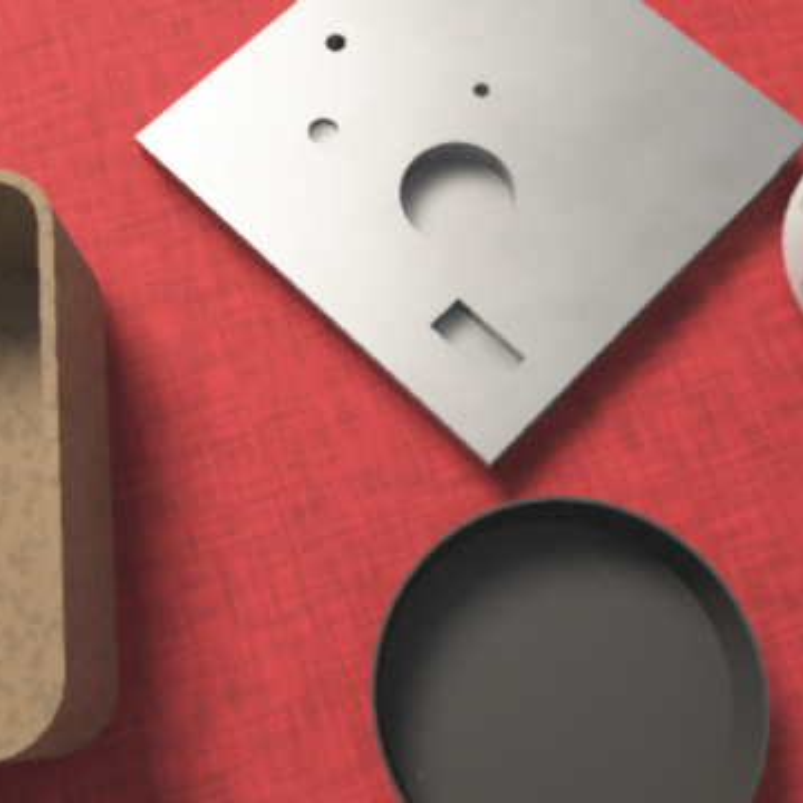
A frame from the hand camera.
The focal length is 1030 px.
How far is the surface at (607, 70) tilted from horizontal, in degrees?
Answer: 0 degrees
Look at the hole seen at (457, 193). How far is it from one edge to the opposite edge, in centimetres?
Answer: 3 centimetres
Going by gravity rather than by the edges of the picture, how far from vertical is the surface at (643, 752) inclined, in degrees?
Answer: 90 degrees
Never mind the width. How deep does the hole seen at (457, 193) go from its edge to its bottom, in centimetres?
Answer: 1 centimetre
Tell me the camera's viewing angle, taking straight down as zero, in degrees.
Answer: 18 degrees
